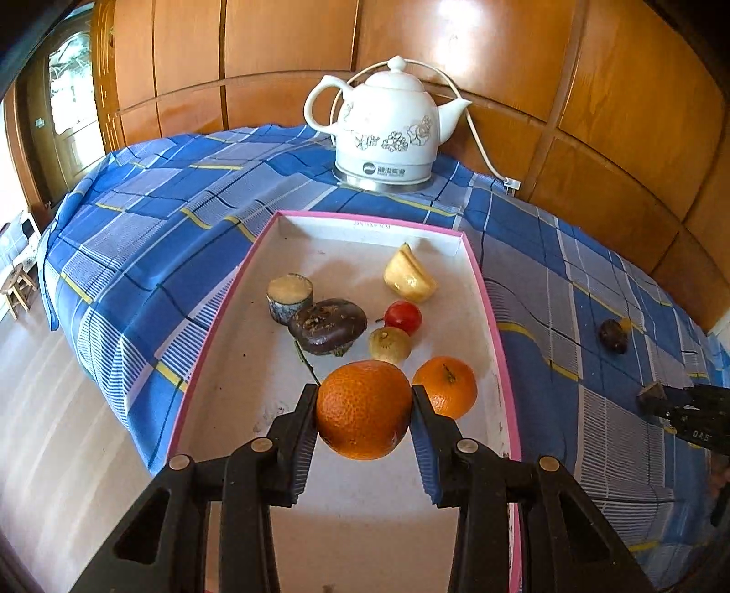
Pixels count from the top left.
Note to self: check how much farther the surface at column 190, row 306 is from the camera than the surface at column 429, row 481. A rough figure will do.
roughly 5 in
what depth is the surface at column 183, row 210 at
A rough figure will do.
roughly 11 in
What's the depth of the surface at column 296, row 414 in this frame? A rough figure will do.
roughly 4 in
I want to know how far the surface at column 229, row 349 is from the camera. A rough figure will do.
roughly 7 in
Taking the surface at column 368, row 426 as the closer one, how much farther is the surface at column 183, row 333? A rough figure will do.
roughly 4 in
